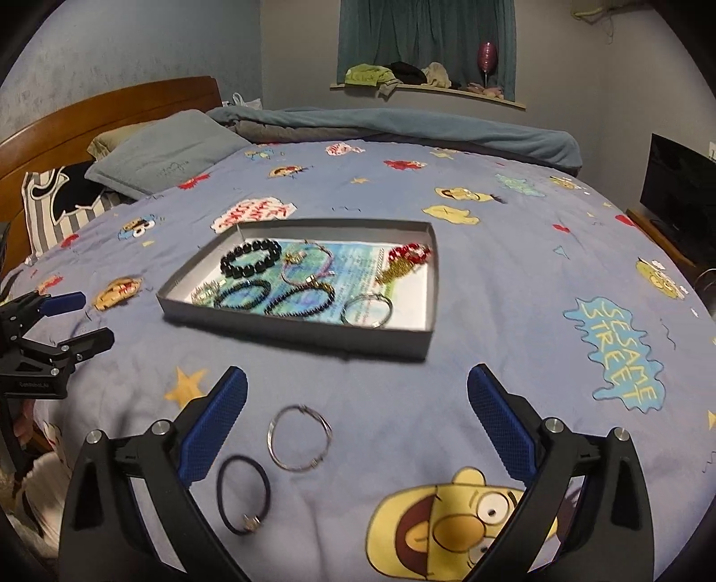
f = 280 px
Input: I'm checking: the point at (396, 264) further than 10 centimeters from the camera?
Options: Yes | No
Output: Yes
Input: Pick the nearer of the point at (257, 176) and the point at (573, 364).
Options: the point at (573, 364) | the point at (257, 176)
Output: the point at (573, 364)
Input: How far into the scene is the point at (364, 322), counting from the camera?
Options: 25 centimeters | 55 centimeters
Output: 25 centimeters
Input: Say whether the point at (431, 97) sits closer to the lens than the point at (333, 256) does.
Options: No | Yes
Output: No
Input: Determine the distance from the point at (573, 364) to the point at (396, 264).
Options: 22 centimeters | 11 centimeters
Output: 22 centimeters
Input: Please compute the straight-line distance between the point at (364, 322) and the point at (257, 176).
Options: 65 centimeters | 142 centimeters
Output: 65 centimeters
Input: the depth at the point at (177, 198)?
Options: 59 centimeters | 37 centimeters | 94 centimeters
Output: 59 centimeters
